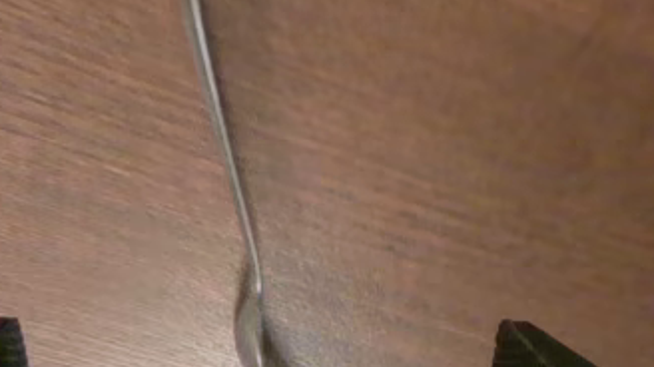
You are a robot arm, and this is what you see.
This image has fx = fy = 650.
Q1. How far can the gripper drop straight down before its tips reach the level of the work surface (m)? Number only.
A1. 0.142

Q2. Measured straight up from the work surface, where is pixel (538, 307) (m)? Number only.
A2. 0.000

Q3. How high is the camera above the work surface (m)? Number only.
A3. 0.232

